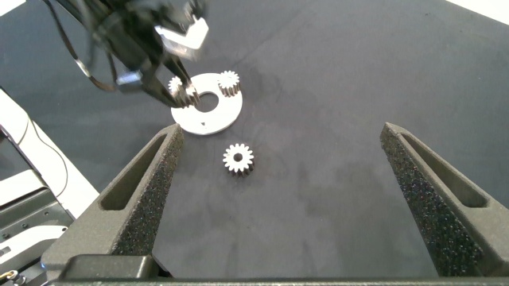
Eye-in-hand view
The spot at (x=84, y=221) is 35 cm above the work surface.
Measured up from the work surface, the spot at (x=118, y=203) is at 34 cm.
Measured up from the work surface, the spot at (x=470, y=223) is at 35 cm.
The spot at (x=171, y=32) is 21 cm above the work surface.
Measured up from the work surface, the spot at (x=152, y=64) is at 18 cm.
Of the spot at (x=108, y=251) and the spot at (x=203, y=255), the spot at (x=203, y=255) is lower.
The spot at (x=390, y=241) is 0 cm above the work surface.
